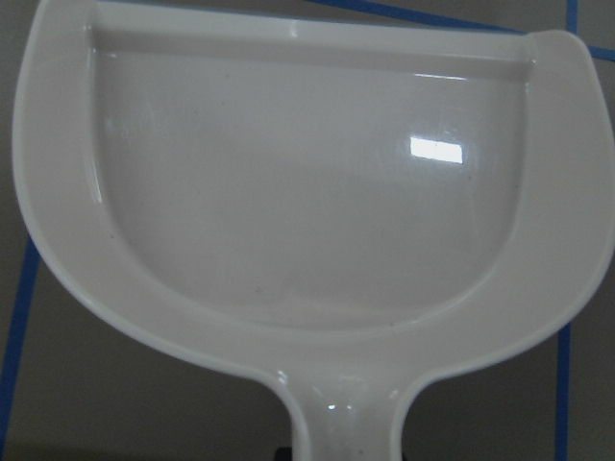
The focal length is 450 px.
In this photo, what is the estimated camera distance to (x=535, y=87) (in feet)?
0.766

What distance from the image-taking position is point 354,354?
0.173 metres

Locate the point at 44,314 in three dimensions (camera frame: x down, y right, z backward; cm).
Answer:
(5.1, -16.5, -27.9)

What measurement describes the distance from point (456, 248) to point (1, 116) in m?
0.279

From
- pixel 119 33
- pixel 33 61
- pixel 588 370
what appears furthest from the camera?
pixel 588 370

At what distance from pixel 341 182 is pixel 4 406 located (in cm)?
24.7

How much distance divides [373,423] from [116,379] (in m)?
0.196

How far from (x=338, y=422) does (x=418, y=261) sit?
92 millimetres

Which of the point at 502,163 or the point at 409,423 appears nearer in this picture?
the point at 502,163

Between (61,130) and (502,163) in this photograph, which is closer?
(61,130)

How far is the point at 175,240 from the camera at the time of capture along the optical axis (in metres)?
0.204

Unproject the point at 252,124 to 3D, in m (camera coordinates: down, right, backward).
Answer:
(-0.053, -0.027, -0.217)

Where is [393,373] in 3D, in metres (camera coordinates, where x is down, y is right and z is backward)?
(0.050, 0.031, -0.160)

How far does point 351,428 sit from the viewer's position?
145 millimetres

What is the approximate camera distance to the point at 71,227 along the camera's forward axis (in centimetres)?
18.1

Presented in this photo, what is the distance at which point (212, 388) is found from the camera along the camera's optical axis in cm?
28.4

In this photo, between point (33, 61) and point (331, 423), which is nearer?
point (331, 423)

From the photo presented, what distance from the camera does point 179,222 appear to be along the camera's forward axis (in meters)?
0.206

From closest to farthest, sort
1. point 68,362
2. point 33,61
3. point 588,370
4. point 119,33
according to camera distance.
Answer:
1. point 33,61
2. point 119,33
3. point 68,362
4. point 588,370

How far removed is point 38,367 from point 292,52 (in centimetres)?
24.0

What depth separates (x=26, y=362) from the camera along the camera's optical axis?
27.3 cm

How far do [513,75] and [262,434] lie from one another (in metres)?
0.256

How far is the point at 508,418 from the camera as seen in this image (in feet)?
1.003
